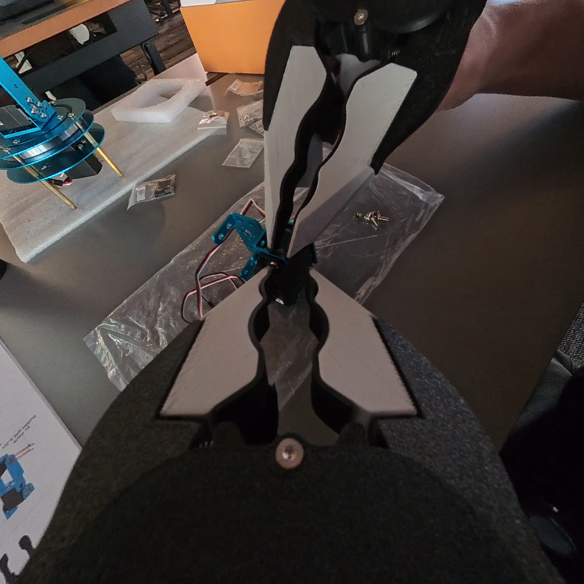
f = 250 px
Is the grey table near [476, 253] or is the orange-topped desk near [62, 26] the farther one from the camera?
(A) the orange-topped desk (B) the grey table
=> A
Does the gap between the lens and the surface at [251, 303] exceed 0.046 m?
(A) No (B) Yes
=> B
